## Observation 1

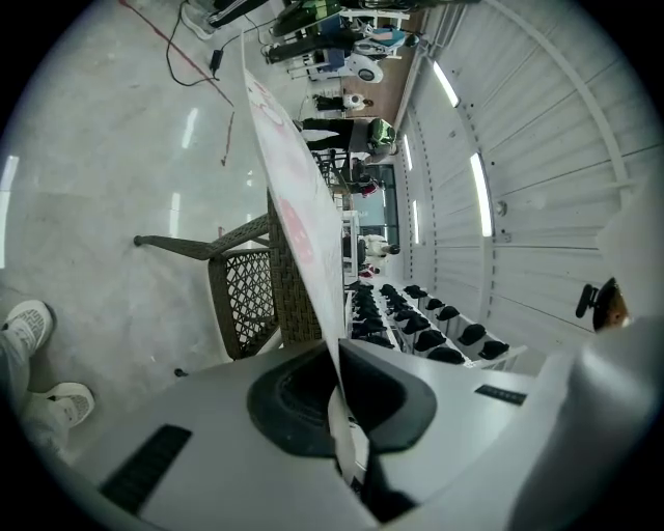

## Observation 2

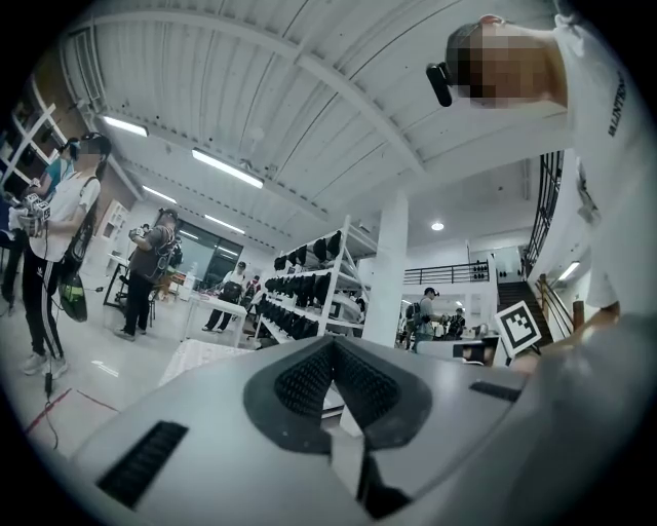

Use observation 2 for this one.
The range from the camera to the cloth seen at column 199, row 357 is 0.6 metres.
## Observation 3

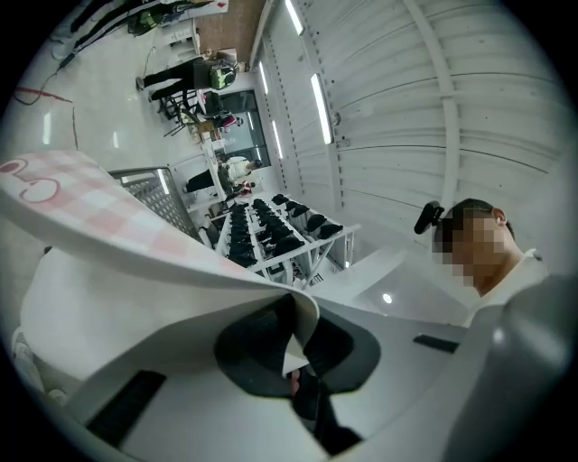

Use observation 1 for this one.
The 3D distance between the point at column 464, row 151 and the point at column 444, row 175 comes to 0.8 metres.
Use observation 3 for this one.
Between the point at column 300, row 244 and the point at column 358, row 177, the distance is 1.7 metres.
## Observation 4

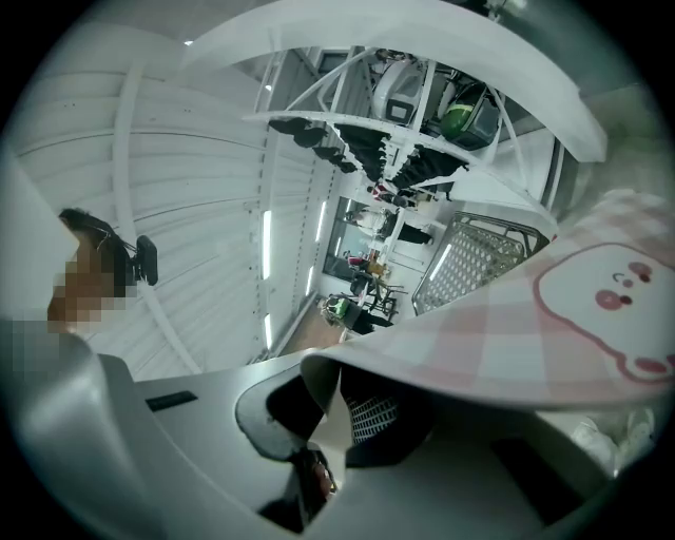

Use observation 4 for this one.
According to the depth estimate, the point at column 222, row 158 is 1.4 metres from the camera.
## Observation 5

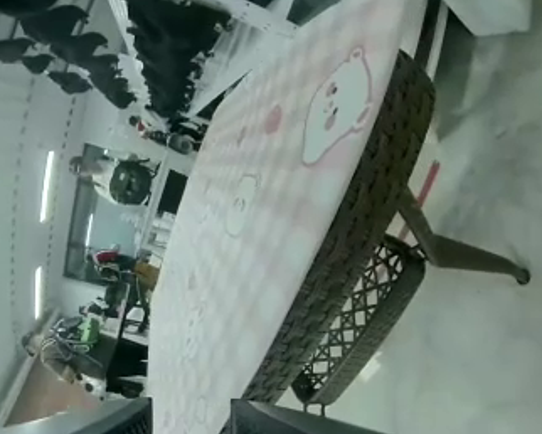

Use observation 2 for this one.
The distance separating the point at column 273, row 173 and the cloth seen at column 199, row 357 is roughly 2.6 metres.
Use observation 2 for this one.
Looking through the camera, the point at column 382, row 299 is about 1.4 metres away.
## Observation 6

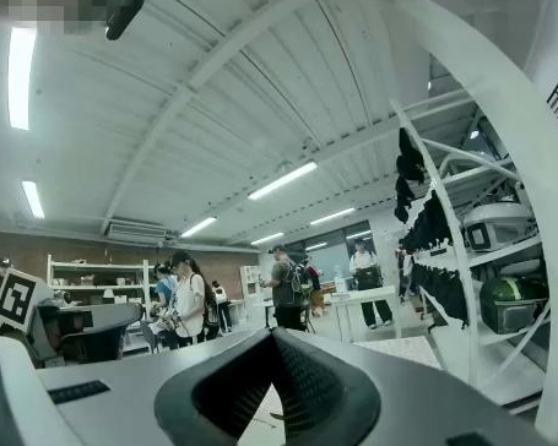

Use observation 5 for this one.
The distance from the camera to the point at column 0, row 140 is 2.0 metres.
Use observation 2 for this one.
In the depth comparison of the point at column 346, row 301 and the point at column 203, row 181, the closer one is the point at column 346, row 301.
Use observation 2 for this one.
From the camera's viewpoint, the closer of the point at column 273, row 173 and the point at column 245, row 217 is the point at column 273, row 173.
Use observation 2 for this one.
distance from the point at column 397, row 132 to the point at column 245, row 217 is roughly 4.0 metres
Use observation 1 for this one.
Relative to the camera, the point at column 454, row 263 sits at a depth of 2.8 metres.
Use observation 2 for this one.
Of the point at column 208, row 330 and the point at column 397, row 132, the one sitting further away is the point at column 208, row 330.
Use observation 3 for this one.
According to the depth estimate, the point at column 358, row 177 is 2.1 metres from the camera.
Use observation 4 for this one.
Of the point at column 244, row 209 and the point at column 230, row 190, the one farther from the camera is the point at column 244, row 209.
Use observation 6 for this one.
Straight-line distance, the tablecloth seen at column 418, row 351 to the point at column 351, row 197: 3.9 metres.
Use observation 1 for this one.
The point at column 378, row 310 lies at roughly 1.6 metres from the camera.
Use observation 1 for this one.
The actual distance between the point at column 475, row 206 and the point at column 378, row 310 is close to 2.5 metres.
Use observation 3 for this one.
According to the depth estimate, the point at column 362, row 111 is 1.4 metres from the camera.
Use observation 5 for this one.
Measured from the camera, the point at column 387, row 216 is 0.2 metres away.
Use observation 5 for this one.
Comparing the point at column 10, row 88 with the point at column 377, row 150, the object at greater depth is the point at column 10, row 88.
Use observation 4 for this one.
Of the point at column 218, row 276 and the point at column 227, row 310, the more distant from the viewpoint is the point at column 227, row 310.
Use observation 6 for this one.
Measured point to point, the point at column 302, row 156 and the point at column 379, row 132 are 1.2 metres apart.
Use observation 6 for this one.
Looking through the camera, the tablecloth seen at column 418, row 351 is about 0.6 metres away.
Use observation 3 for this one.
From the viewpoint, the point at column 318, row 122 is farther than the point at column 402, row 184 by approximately 0.9 metres.
